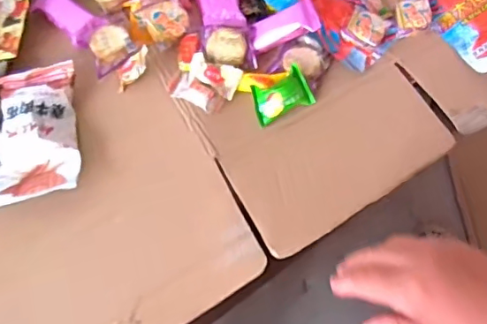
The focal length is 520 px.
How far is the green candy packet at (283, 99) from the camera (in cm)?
52.2
